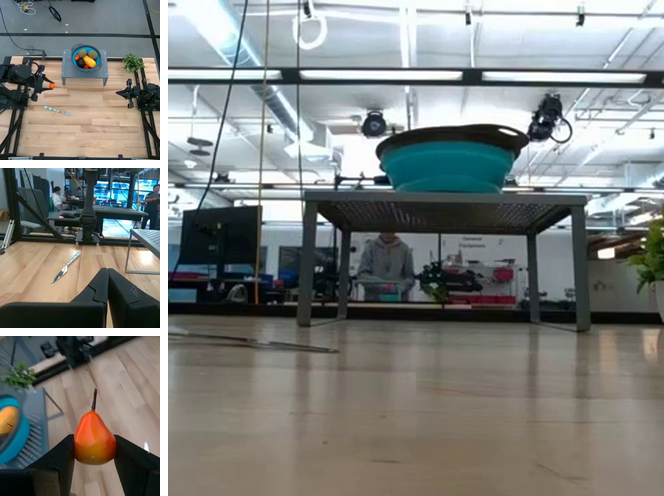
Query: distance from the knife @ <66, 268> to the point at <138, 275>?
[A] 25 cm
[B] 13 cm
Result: A
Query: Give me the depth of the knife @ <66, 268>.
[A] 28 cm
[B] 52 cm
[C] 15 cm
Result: B
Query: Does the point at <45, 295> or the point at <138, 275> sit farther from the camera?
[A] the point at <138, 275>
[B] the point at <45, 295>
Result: A
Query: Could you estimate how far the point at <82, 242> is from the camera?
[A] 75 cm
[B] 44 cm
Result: A
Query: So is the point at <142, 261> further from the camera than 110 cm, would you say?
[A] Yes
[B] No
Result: B
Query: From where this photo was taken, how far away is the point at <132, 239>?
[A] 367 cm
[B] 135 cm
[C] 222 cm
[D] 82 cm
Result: D
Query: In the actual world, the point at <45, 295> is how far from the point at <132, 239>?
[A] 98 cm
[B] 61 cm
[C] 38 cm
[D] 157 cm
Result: B
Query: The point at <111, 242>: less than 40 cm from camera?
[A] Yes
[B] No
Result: B
